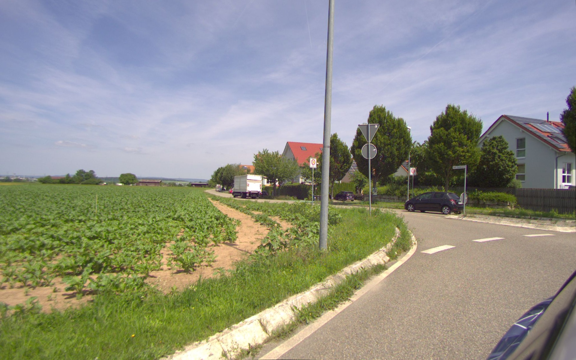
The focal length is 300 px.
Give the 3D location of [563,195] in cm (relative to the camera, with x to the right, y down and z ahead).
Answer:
(2222, 142, 2369)

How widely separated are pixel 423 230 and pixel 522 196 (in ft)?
73.9

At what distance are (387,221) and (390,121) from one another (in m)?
21.6

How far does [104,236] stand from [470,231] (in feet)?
38.6

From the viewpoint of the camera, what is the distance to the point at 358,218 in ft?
38.7

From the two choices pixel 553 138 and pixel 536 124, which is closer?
pixel 553 138

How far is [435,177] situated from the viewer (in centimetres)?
3253

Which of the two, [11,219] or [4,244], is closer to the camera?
[4,244]

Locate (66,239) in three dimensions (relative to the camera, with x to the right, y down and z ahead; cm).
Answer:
(-573, 158, 782)

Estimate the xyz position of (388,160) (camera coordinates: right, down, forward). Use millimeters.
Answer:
(9933, -1485, 28434)

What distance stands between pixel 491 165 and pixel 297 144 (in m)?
40.7

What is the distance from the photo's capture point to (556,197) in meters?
24.0

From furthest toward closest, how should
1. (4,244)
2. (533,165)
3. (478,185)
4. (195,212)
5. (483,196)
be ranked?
1. (533,165)
2. (478,185)
3. (483,196)
4. (195,212)
5. (4,244)

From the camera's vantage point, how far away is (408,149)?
2920 centimetres

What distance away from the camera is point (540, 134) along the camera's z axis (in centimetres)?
3071

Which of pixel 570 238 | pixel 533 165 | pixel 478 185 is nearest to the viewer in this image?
pixel 570 238

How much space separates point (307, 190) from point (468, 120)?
28.0 metres

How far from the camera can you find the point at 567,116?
685 inches

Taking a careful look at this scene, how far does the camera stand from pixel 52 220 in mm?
12596

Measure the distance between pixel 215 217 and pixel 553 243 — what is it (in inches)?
500

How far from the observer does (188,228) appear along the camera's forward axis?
11406mm

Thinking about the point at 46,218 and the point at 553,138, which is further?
the point at 553,138

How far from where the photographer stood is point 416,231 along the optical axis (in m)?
9.75
